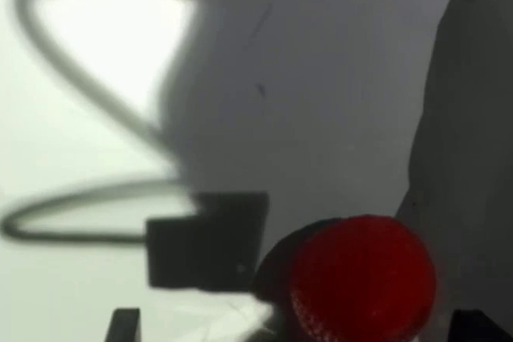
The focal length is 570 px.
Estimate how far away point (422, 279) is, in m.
0.168
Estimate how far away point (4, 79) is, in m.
0.195
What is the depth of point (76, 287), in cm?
22.5
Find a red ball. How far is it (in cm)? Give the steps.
Pixel: (361, 271)
Edge pixels: (289, 284), (436, 284)
Span in pixels = 436 − 289 = 147 px
Actual span ≈ 4.5 cm
Depth = focal length × actual span / span in pixels = 570 × 4.5 / 147 = 17.4 cm
